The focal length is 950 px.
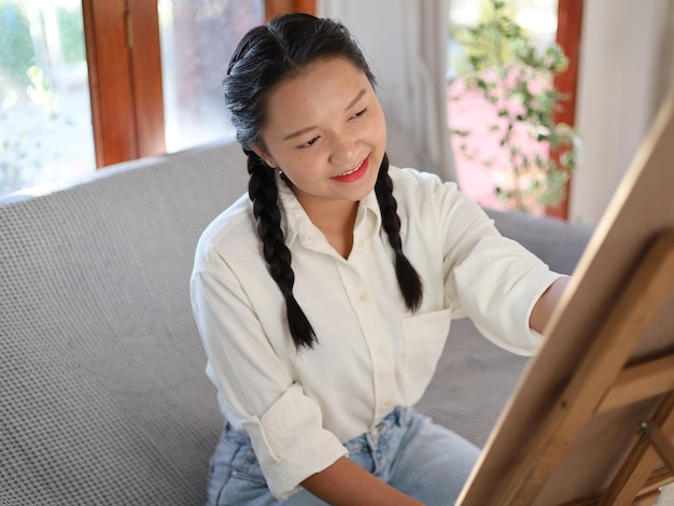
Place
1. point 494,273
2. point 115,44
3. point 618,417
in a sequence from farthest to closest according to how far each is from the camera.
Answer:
1. point 115,44
2. point 494,273
3. point 618,417

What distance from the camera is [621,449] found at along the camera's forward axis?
113cm

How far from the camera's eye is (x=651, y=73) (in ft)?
10.9

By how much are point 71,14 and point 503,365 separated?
1.34m

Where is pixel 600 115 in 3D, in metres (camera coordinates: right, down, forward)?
(0.98, -0.51, 3.53)

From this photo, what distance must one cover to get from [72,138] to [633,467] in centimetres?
170

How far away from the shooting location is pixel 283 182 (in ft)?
4.97

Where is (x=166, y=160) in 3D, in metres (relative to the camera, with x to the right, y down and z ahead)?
(-0.39, -0.21, 2.15)

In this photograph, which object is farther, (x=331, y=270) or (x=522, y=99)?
(x=522, y=99)

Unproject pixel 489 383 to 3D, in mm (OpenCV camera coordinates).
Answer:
(362, 311, 2256)

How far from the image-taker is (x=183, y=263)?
2074 millimetres

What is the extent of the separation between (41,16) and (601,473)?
166 cm

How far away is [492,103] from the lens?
10.8 ft

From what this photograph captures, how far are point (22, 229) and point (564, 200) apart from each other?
243 cm

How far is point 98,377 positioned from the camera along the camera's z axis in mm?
1867

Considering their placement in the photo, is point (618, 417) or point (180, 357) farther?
point (180, 357)

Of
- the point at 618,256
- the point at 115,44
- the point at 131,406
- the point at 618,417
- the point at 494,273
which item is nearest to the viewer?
the point at 618,256

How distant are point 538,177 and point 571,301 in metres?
2.82

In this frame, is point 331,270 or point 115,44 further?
point 115,44

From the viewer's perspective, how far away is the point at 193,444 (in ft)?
6.26

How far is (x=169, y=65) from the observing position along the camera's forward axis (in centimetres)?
250

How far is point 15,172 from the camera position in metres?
2.25

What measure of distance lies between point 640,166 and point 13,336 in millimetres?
1327
